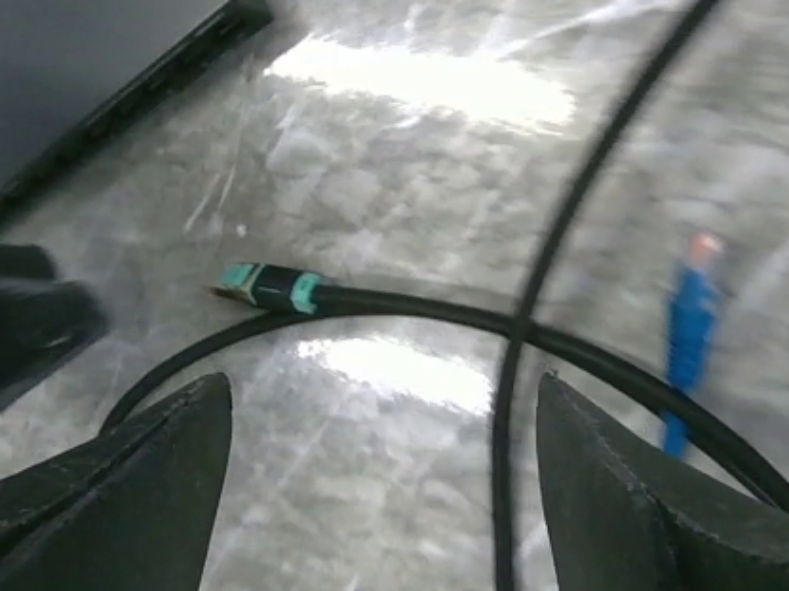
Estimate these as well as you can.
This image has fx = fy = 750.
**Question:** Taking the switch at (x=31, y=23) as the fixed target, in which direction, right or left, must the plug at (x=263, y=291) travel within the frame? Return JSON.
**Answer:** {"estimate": "left"}

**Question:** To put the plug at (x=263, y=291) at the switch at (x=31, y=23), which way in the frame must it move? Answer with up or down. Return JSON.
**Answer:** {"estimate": "up"}

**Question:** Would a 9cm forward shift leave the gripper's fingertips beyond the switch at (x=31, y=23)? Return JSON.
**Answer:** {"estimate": false}

